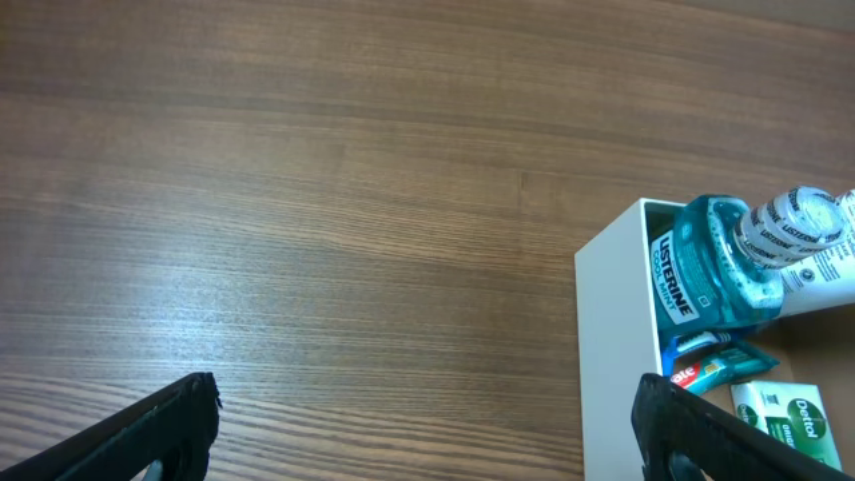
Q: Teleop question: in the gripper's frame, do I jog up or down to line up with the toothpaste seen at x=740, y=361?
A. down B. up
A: A
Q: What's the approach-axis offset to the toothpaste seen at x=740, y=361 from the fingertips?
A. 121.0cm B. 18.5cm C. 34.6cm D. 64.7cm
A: B
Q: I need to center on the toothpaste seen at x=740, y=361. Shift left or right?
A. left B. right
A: B
